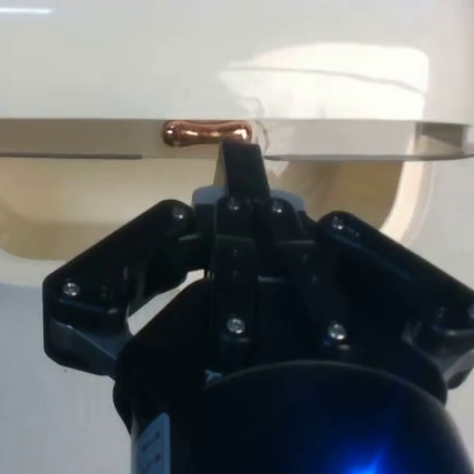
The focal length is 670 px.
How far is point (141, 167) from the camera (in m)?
0.594
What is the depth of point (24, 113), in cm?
32.7
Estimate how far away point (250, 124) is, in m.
0.333
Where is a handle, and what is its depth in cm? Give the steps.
Location: (198, 133)
Opposite edges: (162, 133), (252, 133)
Apparent size = 252 - 162 = 90 px
Physical size: about 4.4 cm
Depth = focal length * physical size / apparent size = 670 * 4.4 / 90 = 32.8 cm
